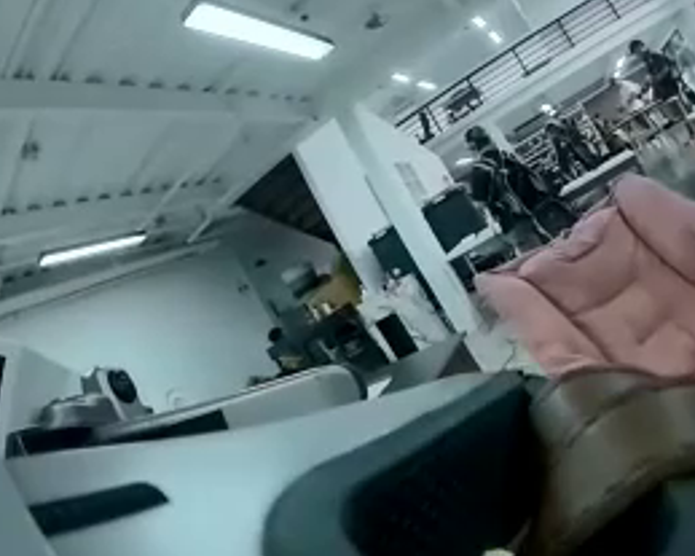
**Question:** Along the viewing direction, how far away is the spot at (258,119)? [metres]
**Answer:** 3.63 m

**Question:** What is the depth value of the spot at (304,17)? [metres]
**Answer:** 2.70 m

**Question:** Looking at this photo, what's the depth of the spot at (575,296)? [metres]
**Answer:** 0.91 m

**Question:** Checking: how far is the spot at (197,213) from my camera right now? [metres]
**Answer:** 5.12 m

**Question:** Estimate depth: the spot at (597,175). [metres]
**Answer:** 2.64 m

